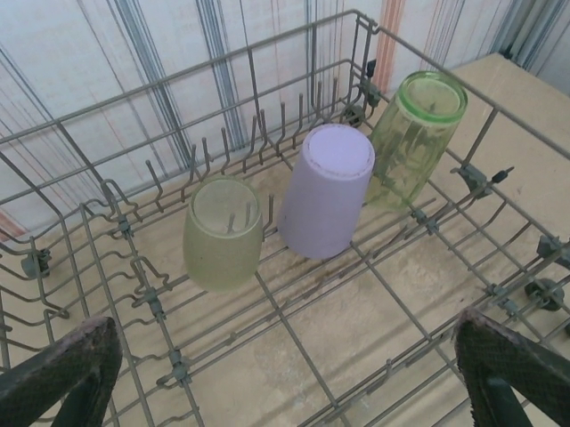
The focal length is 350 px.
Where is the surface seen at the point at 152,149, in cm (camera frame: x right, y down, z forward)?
(-18.2, -8.7, 48.9)

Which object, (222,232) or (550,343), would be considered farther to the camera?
(550,343)

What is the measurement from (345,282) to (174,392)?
0.213 m

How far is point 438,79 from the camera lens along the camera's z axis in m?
0.316

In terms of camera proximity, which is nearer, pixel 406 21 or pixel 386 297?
pixel 386 297

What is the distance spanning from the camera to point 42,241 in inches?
18.14

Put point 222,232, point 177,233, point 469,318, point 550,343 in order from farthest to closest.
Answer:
point 177,233 → point 550,343 → point 222,232 → point 469,318

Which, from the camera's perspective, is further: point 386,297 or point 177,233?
point 177,233

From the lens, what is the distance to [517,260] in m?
0.403

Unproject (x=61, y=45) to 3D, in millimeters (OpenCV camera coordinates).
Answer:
(-226, -170, 353)

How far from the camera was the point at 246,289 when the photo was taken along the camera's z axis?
40.2cm

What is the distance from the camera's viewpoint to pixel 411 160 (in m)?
0.332

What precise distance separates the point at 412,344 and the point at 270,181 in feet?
0.891

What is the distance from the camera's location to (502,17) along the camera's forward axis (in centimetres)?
60.9

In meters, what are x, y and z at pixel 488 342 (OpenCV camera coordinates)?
(0.048, 0.030, 0.080)

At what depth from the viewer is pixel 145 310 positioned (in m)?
0.395

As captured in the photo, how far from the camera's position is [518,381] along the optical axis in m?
0.070

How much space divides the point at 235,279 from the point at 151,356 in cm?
10.9

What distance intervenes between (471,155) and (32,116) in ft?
1.600

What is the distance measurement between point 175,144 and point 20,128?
18.2cm

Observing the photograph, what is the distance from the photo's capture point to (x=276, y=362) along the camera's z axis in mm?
356

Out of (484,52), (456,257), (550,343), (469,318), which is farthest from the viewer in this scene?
(484,52)

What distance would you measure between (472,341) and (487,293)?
31.3cm
